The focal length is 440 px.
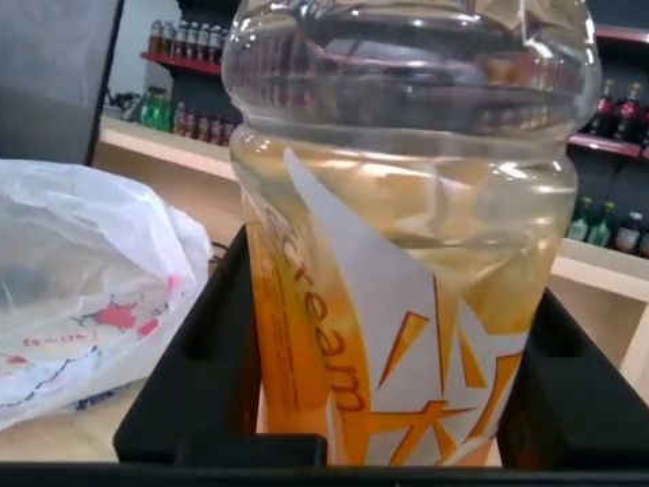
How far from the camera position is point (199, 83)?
2.209m

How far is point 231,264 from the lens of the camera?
10.2cm

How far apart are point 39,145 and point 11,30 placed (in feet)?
0.538

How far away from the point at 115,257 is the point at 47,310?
3.48 inches

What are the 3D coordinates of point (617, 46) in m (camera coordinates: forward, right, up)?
(1.605, 1.080, 0.726)

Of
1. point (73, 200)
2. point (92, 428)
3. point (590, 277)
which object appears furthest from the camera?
point (73, 200)

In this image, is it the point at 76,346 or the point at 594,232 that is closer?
the point at 76,346

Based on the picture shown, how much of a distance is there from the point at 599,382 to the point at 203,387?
0.066 metres

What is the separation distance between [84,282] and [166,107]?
183.3cm

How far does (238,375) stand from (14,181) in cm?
48.3

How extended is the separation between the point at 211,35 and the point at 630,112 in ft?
5.775

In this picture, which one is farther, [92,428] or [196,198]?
[196,198]

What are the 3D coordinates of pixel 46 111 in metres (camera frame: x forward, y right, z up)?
(0.633, -0.391, 0.186)

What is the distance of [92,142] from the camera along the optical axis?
633mm

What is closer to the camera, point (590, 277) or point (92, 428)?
point (92, 428)

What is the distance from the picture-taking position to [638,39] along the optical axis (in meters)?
1.526

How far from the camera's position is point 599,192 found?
5.667 feet

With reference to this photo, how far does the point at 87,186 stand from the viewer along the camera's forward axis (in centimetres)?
48.8

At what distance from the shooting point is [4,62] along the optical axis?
637 mm

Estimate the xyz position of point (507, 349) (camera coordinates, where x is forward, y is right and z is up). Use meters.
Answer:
(0.077, 0.032, -0.019)

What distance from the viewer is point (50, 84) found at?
0.631 m

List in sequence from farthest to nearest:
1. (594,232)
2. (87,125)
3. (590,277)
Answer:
(594,232)
(87,125)
(590,277)

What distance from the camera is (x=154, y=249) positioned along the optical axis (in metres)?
0.499
